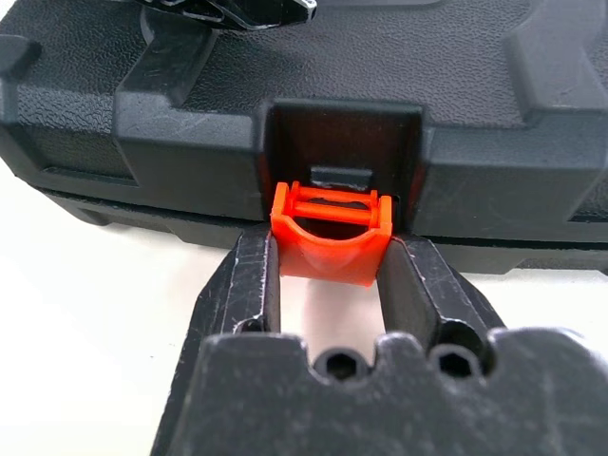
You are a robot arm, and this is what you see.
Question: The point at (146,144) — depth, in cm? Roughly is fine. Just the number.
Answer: 9

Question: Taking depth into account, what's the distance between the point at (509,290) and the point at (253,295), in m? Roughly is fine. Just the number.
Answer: 0.10

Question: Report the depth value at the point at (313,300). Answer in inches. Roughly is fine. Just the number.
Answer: 5

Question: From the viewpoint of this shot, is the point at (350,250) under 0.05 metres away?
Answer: Nope

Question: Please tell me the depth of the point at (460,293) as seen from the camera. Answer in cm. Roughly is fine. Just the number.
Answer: 7

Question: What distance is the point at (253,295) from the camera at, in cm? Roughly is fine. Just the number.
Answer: 7

